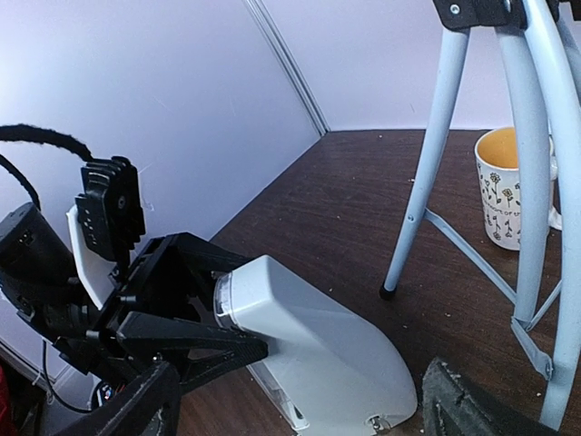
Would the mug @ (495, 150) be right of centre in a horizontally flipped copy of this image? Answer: no
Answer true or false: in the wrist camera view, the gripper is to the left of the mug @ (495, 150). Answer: true
